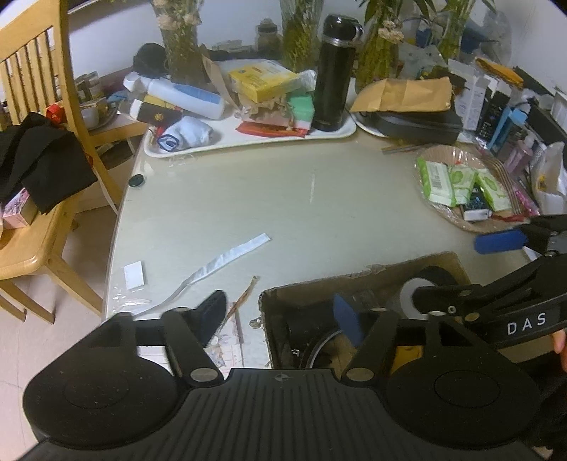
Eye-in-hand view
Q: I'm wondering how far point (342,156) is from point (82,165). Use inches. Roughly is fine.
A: 24 in.
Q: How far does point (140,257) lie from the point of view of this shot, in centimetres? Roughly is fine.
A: 34 cm.
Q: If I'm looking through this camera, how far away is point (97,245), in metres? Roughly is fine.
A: 0.86 m.
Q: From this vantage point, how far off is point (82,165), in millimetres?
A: 491 mm.
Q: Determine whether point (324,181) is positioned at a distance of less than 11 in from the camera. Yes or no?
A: No.
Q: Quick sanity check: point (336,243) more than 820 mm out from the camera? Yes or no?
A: No.
